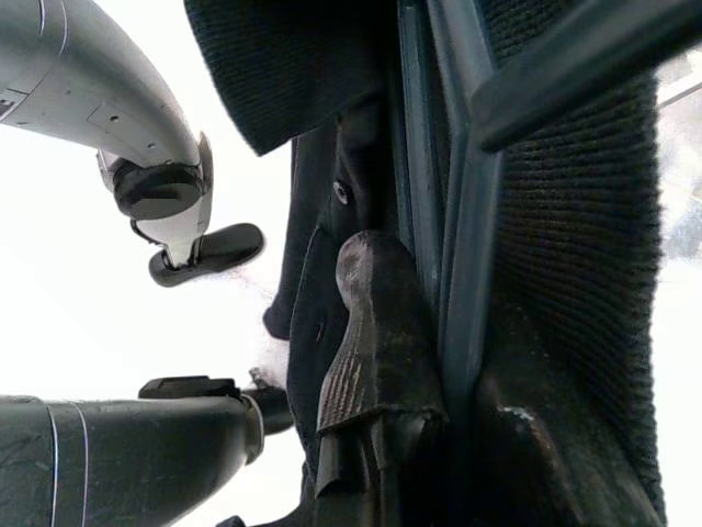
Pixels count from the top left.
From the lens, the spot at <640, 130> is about 0.059 meters away.
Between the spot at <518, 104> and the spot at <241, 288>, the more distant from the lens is the spot at <241, 288>.
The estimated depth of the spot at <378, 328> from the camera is 0.064 meters.
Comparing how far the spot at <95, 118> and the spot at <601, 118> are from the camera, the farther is the spot at <95, 118>.
